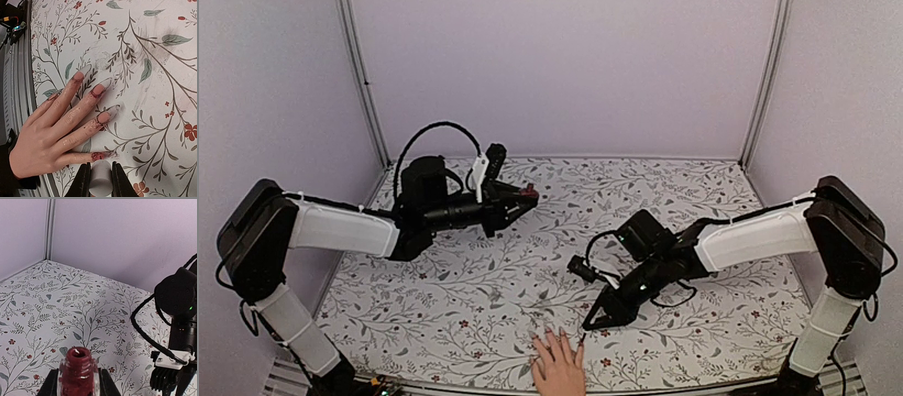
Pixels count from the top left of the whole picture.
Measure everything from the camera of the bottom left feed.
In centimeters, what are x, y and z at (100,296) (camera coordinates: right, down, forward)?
(0.8, -0.4, 58.4)

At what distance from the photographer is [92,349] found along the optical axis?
37.4 cm

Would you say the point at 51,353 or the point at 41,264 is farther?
the point at 41,264

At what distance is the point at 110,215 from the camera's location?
0.641 m

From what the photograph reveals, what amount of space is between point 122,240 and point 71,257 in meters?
0.275

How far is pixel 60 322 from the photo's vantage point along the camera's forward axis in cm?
42.9

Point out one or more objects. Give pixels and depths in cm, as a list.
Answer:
- bottle (78, 365): 7.3 cm

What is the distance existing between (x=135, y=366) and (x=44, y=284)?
0.422 meters

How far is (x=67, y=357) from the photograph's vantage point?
75 mm

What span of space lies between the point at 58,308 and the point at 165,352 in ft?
1.186

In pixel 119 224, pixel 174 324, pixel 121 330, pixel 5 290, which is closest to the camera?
pixel 174 324

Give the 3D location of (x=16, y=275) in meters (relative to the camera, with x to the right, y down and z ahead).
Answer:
(-0.326, -0.087, 0.589)

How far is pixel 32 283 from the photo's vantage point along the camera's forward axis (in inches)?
22.09

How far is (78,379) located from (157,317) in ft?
1.699

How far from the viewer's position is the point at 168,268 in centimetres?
66.5

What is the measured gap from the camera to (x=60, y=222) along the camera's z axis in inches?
28.55

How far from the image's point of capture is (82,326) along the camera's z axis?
1.419ft

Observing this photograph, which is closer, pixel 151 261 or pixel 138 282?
pixel 151 261
